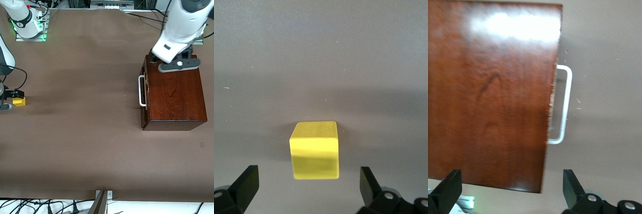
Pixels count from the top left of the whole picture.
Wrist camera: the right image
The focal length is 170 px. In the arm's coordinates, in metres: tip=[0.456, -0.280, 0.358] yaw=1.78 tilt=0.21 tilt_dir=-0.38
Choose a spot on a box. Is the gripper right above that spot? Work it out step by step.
Box: at (484, 93)
Spot straight below the gripper: (527, 121)
Error right in the image ≈ -0.075 m
Error up in the image ≈ 0.050 m
Image right, in the arm's axes = (cos(yaw), sin(yaw)) = (cos(1.78), sin(1.78)) = (-0.208, 0.978)
Image up, in the arm's axes = (-sin(yaw), cos(yaw)) = (-0.978, -0.208)
Move = error right * image right + error up * image up = -0.075 * (-0.208, 0.978) + 0.050 * (-0.978, -0.208) = (-0.033, -0.084) m
Goal = tip + move = (0.456, -0.280) + (-0.033, -0.084) = (0.423, -0.364) m
Length of the move = sqrt((-0.033)^2 + (-0.084)^2) = 0.090 m
Lined up (within 0.02 m)? 0.090 >= 0.02, so no
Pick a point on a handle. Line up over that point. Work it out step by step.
Handle: at (565, 105)
Spot straight below the gripper: (527, 121)
Error right in the image ≈ 0.076 m
Error up in the image ≈ 0.012 m
Image right, in the arm's axes = (cos(yaw), sin(yaw)) = (cos(1.78), sin(1.78)) = (-0.208, 0.978)
Image up, in the arm's axes = (-sin(yaw), cos(yaw)) = (-0.978, -0.208)
Move = error right * image right + error up * image up = 0.076 * (-0.208, 0.978) + 0.012 * (-0.978, -0.208) = (-0.028, 0.072) m
Goal = tip + move = (0.456, -0.280) + (-0.028, 0.072) = (0.428, -0.208) m
Length of the move = sqrt((-0.028)^2 + 0.072^2) = 0.077 m
Lined up to begin with (within 0.02 m)? 0.077 >= 0.02, so no
